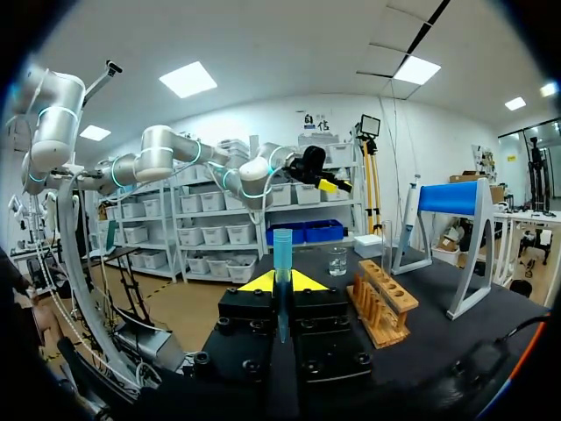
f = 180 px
What is the distance between the camera and the surface at 136,179? about 0.47 m
What is the distance between the camera and the surface at 191,288? about 1.99 m
What is the distance between the camera and the surface at 183,176? about 2.14 m
What is the distance between the camera and the surface at 201,156? about 0.65 m
What is the distance between the camera and the surface at 242,178? about 0.59 m
What is the distance between the camera and the surface at 244,102? about 2.59 m
Find the distance between the surface at 201,156 and the surface at 183,176. about 1.80 m
How far does the camera sit from the surface at 330,107? about 2.49 m
